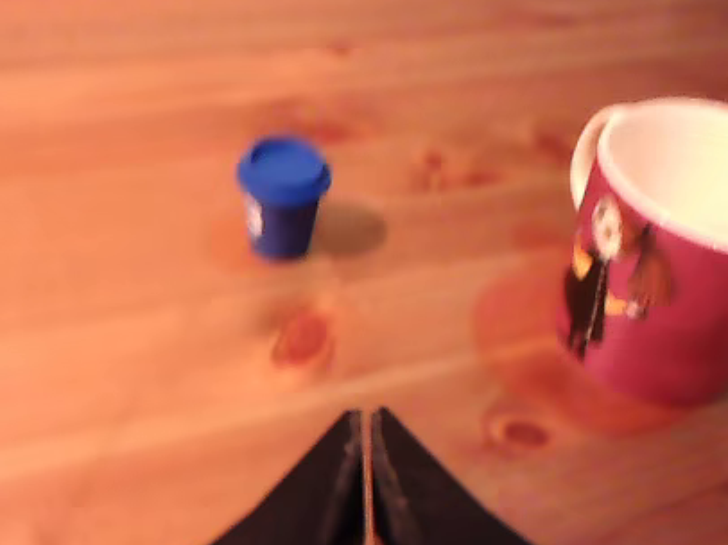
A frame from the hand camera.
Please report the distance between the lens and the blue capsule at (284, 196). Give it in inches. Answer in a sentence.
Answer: The depth of the blue capsule at (284, 196) is 11.9 in.
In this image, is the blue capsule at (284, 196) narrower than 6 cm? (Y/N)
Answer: Y
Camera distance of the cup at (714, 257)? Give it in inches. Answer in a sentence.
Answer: The cup at (714, 257) lies at roughly 9.4 in from the camera.
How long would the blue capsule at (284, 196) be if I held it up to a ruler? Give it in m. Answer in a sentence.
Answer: Judging from the image, the blue capsule at (284, 196) is about 0.050 m long.
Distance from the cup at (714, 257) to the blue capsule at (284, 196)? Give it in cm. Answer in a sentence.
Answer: The blue capsule at (284, 196) and the cup at (714, 257) sit about 14.6 cm from each other.
